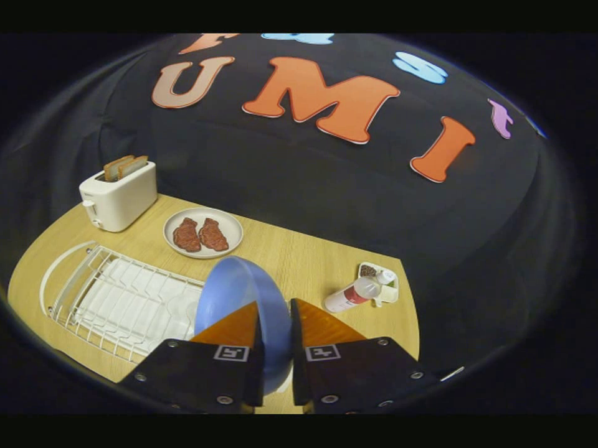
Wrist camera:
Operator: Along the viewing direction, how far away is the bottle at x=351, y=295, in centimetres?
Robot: 36.7 centimetres or so.
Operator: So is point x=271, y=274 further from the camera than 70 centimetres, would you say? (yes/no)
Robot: No
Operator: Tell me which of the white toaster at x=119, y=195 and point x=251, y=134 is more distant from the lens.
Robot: Point x=251, y=134 is the farther one.
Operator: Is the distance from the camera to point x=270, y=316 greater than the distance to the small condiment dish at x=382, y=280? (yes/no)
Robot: No
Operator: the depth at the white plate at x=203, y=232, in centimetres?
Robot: The white plate at x=203, y=232 sits about 44.6 centimetres away.
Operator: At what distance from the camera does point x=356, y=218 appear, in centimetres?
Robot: Close to 61.4 centimetres.
